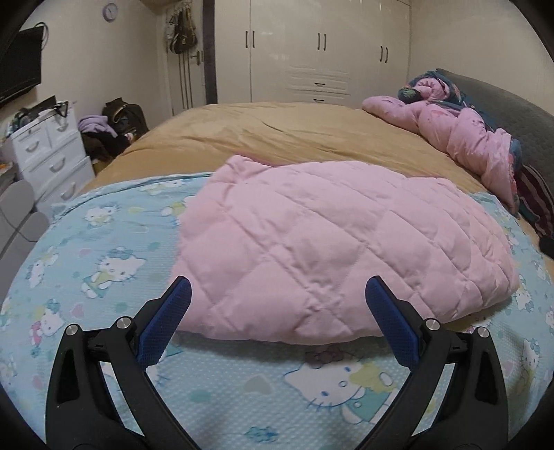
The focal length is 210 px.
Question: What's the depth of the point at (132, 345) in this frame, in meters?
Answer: 0.054 meters

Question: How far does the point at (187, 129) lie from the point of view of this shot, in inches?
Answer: 33.1 inches

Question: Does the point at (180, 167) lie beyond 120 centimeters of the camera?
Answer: no

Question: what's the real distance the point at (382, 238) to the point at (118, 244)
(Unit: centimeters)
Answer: 40.9 centimeters

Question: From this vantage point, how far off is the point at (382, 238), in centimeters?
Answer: 21.2 centimeters

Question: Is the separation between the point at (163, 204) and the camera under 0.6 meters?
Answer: yes

